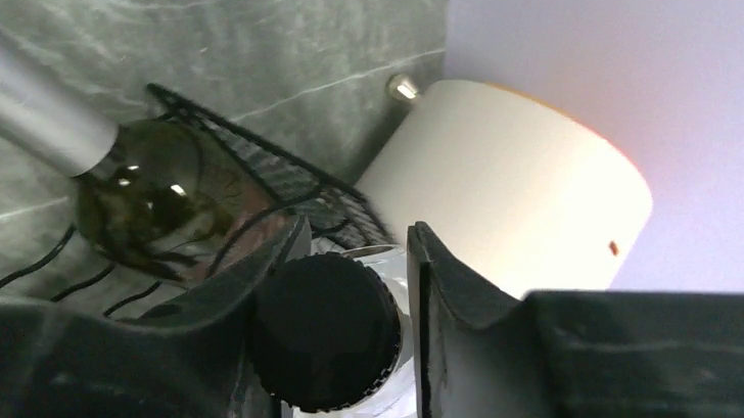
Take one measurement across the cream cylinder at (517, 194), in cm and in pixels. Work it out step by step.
True span: about 21.1 cm
Edges: (394, 135), (630, 248)
Apparent span = sqrt((630 - 394)^2 + (248 - 135)^2) = 262 px
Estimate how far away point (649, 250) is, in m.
0.49
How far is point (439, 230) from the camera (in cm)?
32.1
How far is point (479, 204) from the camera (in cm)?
32.2
